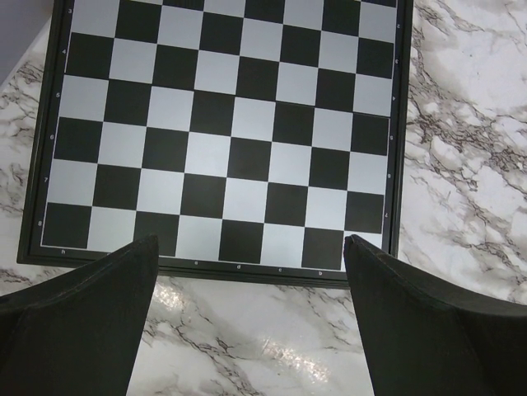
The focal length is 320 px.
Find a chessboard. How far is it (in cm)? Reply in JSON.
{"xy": [222, 124], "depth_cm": 27.7}
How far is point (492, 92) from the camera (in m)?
0.333
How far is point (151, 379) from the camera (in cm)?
27.9
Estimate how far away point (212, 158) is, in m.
0.275
